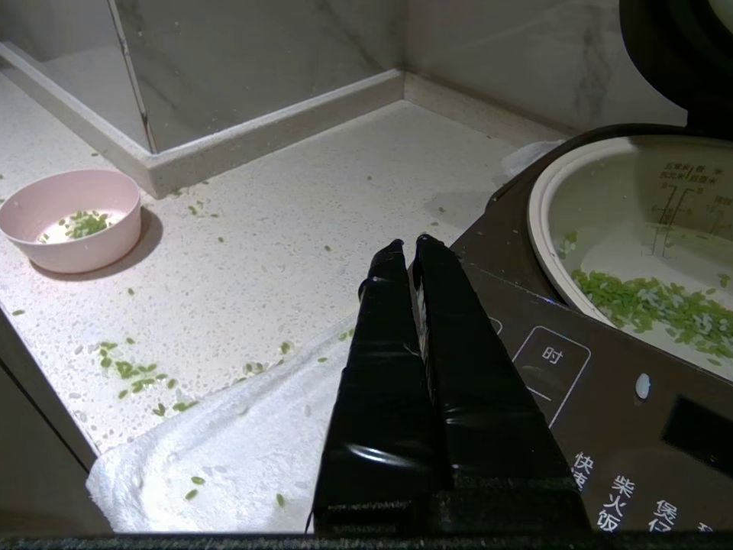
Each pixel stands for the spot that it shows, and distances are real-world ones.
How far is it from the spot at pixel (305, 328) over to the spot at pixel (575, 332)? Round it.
Taking depth into account, the spot at pixel (305, 328) and the spot at pixel (575, 332) are 28 cm apart.
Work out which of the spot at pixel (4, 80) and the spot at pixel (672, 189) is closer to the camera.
Comparing the spot at pixel (4, 80) and the spot at pixel (672, 189), the smaller distance from the camera belongs to the spot at pixel (672, 189).
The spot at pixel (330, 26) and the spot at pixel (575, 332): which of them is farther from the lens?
Of the spot at pixel (330, 26) and the spot at pixel (575, 332), the one sitting further away is the spot at pixel (330, 26).
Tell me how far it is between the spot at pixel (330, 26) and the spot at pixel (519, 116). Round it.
A string stretched from the spot at pixel (330, 26) to the spot at pixel (519, 116) would measure 27 cm.
